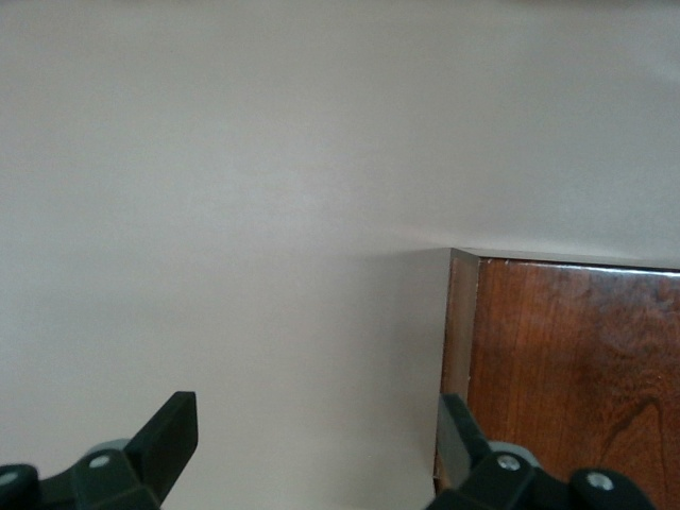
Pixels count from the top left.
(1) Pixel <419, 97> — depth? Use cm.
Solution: About 57.9 cm
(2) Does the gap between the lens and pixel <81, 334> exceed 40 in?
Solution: Nope
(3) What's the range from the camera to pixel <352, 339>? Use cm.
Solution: About 61.6 cm
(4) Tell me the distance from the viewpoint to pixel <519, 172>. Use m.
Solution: About 0.568 m
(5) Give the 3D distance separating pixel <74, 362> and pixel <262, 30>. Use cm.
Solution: About 61.5 cm
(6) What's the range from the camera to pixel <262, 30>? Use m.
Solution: About 0.603 m
